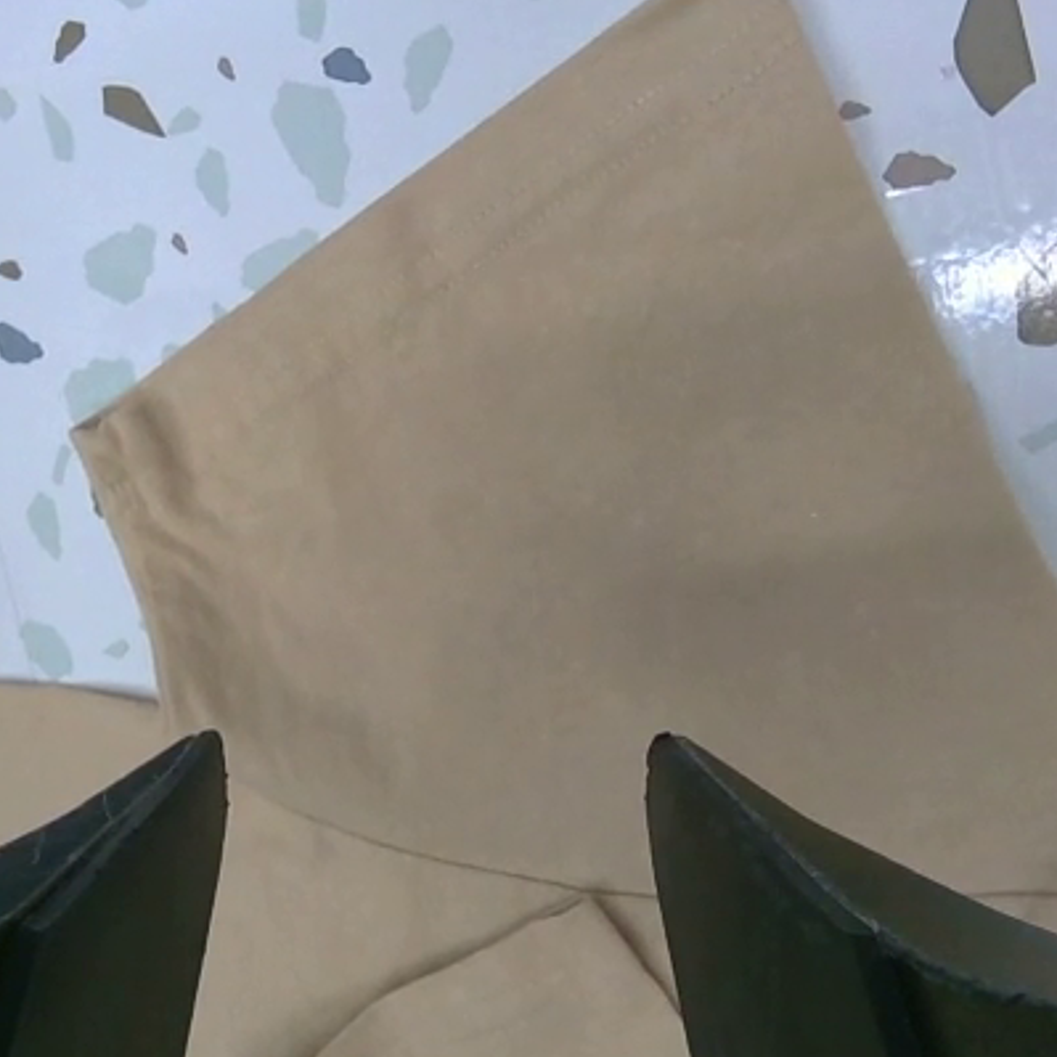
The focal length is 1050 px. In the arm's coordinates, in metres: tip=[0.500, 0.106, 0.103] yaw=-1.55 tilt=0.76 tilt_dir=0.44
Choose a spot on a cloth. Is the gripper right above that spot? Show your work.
Cloth: pixel (594, 454)
Where the gripper would land: (580, 645)
Offset right in the picture ≈ 0.002 m
Offset up in the picture ≈ 0.041 m
Picture right, in the arm's axes = (cos(yaw), sin(yaw)) = (cos(-1.55), sin(-1.55)) = (0.021, -1.000)
Picture up, in the arm's axes = (-sin(yaw), cos(yaw)) = (1.000, 0.021)
Move = offset right × picture right + offset up × picture up = 0.002 × (0.021, -1.000) + 0.041 × (1.000, 0.021) = (0.041, -0.001) m
New position = tip + move = (0.500, 0.106) + (0.041, -0.001) = (0.541, 0.105) m
Length of the move = √(0.041² + (-0.001)²) = 0.041 m
Lined up (within 0.02 m)? 0.041 ≥ 0.02, so no
